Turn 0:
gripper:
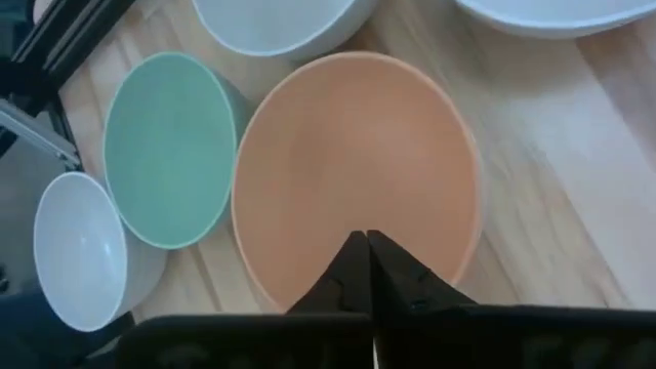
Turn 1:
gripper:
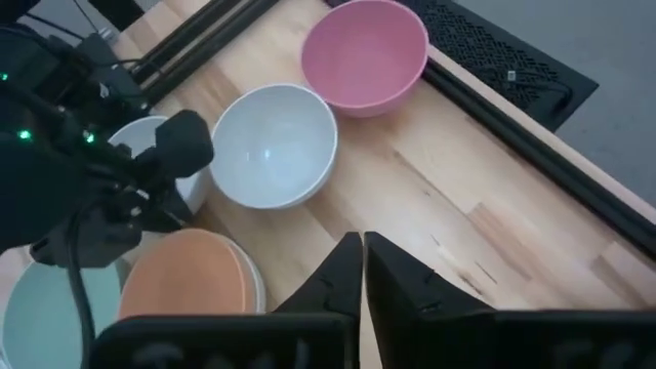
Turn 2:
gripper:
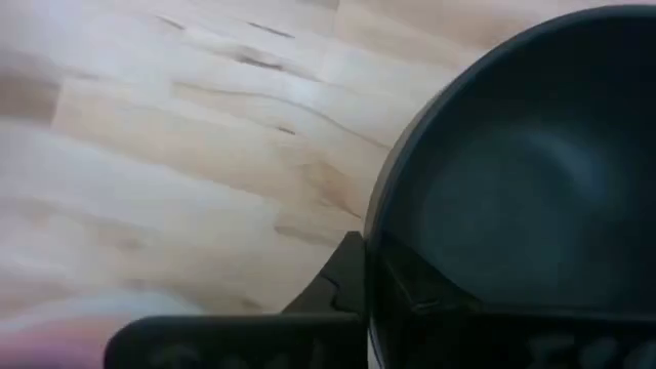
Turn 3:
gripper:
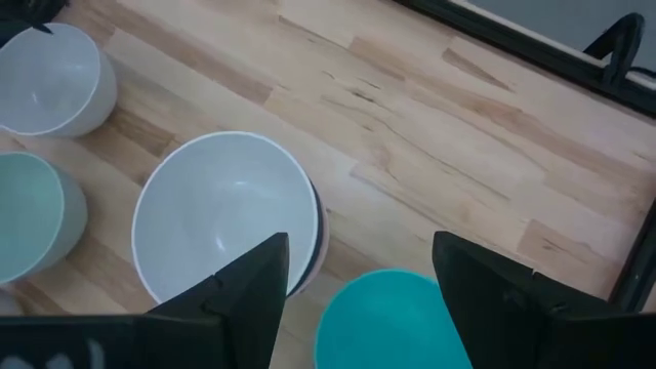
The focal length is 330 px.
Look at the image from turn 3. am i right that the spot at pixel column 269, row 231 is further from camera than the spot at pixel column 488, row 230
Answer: no
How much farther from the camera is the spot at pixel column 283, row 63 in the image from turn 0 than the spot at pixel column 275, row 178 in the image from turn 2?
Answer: 78 millimetres
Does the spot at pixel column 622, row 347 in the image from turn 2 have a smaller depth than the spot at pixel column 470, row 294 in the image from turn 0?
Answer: yes
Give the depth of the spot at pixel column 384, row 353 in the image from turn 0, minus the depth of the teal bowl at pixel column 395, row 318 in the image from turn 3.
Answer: -289 millimetres
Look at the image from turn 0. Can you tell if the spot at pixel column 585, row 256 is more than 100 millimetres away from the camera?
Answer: yes
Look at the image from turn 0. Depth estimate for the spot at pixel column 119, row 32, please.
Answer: 391 millimetres
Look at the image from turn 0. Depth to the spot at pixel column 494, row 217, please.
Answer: 225 millimetres
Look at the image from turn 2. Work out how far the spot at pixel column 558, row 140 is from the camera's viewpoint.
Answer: 138 millimetres
